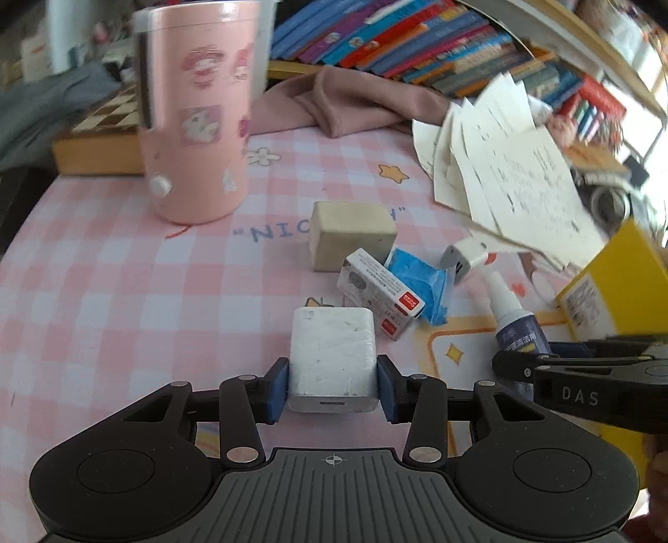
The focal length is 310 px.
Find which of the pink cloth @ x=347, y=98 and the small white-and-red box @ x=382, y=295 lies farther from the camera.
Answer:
the pink cloth
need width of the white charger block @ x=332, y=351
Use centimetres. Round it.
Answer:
roughly 4 centimetres
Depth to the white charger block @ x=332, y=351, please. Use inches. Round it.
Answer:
roughly 5 inches
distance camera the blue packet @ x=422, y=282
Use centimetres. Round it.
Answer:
roughly 20 centimetres
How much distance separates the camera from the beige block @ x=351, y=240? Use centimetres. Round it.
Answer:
roughly 20 centimetres
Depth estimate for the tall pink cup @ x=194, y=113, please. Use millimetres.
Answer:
roughly 151 millimetres
